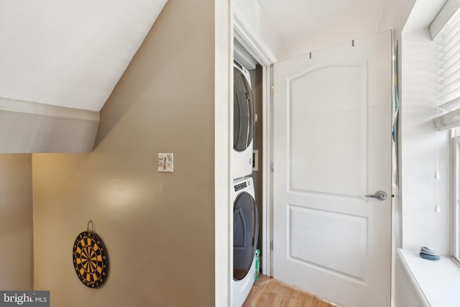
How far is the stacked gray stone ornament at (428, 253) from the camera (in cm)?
108.5
